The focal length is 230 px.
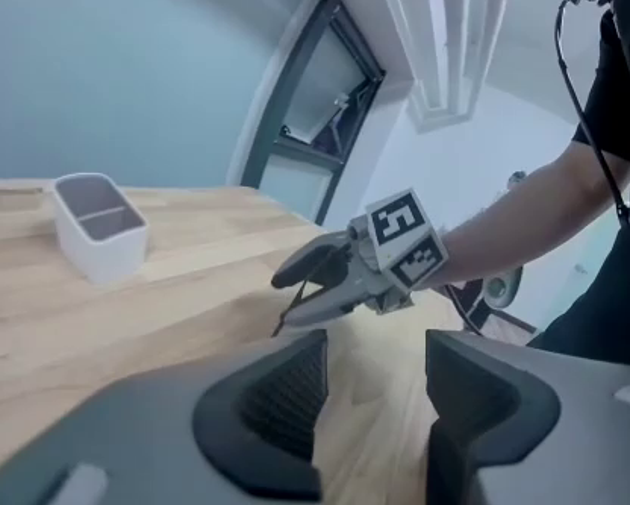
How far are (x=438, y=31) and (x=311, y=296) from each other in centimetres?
186.8

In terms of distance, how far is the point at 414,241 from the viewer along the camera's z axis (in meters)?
0.19

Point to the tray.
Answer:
(100, 226)

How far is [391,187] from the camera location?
8.050ft

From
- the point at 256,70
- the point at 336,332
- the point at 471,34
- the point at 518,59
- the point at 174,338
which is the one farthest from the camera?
the point at 518,59

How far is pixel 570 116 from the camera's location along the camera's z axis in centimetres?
128.9

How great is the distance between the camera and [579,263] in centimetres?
165.6

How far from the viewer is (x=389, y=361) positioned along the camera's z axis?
30.3 centimetres

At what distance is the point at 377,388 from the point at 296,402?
21.5 centimetres

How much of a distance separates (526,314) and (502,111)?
266.9 cm

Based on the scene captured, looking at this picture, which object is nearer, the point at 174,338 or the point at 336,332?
the point at 174,338

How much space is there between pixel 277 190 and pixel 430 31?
61.30 inches

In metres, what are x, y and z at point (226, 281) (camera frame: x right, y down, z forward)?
(-0.137, 0.045, 0.359)

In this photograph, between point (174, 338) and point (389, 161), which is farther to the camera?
point (389, 161)

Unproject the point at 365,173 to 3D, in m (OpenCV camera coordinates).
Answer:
(0.419, -0.679, 1.852)

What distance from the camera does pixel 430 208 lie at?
2.44 m

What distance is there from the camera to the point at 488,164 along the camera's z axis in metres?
1.99

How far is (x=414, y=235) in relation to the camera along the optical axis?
19.3cm
